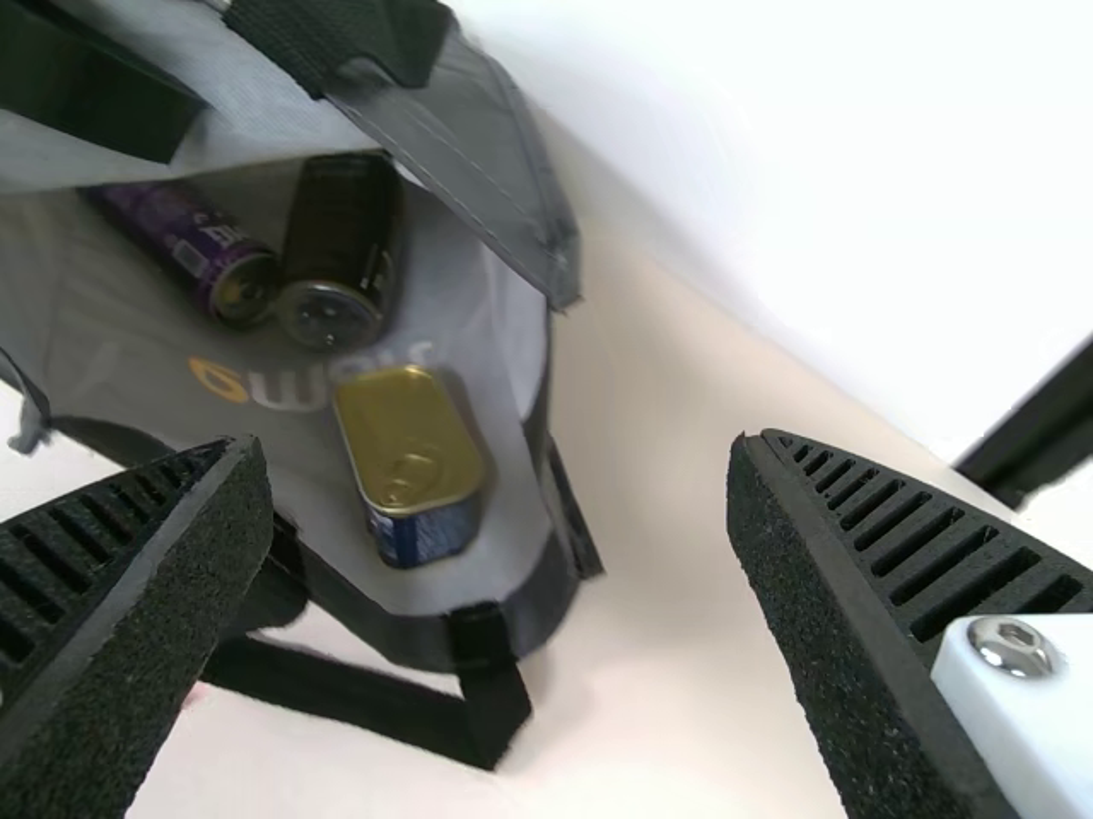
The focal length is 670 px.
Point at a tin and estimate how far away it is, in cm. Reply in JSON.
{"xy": [419, 468], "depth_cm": 31.4}
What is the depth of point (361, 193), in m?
0.418
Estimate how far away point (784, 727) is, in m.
0.312
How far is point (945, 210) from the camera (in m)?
0.316
